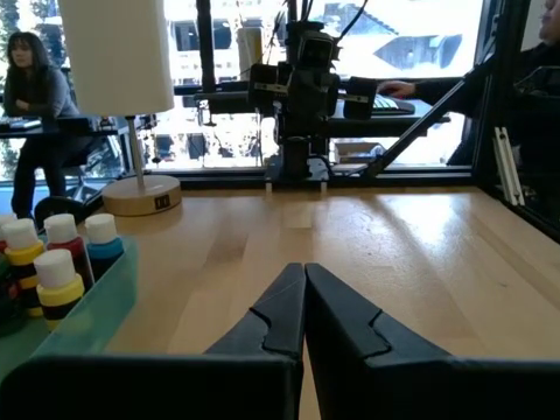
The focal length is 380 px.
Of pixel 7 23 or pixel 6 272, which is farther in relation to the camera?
pixel 7 23

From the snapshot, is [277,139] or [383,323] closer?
[383,323]

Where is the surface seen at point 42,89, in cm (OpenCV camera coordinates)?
(-155.0, -78.8, 239.4)

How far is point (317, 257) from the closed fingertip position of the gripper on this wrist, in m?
0.39

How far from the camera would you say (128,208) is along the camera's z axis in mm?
632

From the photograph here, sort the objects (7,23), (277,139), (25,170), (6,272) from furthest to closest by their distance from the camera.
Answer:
(7,23) > (25,170) > (277,139) > (6,272)

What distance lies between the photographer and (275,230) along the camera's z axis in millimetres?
573

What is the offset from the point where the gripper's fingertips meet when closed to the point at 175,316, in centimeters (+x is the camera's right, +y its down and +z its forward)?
(-11.3, 8.9, 27.2)

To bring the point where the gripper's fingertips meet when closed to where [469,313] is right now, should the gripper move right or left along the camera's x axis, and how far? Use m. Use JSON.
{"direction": "right", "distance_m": 0.183}

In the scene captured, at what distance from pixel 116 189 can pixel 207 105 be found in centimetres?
64.2

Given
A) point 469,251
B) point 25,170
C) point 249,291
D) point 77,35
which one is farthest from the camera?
point 25,170

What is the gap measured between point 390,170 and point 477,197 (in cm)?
17.0

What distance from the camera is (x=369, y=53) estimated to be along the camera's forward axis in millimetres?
3162

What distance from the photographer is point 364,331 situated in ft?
0.22

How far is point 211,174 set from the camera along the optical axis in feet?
2.62

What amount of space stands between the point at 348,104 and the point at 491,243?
28.4 centimetres

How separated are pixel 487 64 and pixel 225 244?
0.54 metres

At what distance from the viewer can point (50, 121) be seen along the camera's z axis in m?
2.07

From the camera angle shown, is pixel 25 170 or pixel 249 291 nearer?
pixel 249 291

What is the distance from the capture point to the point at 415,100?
4.447ft

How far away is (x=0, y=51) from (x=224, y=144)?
209.1 centimetres

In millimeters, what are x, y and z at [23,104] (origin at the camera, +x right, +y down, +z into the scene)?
(-1706, -703, 2436)

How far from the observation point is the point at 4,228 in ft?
1.14

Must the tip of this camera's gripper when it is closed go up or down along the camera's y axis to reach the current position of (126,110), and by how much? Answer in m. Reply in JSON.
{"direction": "up", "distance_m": 0.177}

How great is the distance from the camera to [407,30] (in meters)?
3.11

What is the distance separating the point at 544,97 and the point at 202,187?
2.485 ft

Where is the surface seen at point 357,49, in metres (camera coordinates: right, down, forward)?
(0.639, -1.327, 3.153)
